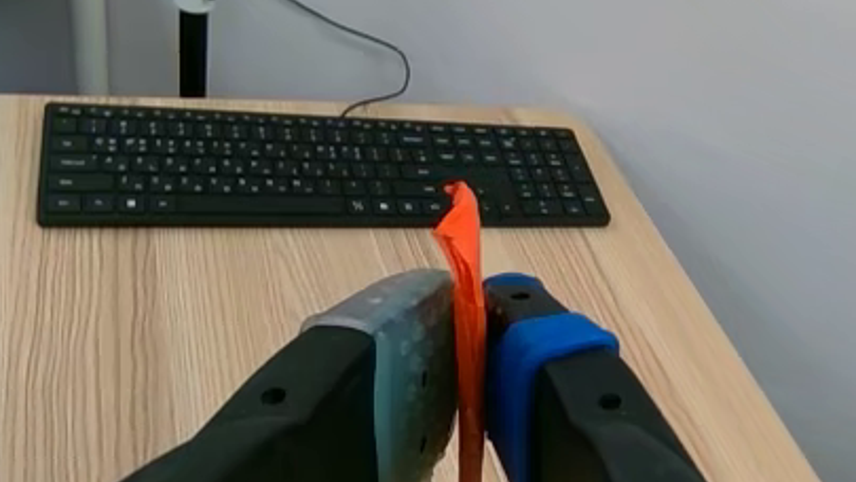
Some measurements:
Question: How big is the keyboard along its longest side?
Answer: It's about 406 mm long.

Question: Let me know the depth of the keyboard.
Answer: Maybe 609 mm.

Question: What distance separates the strip from the camera?
Answer: Approximately 120 mm.

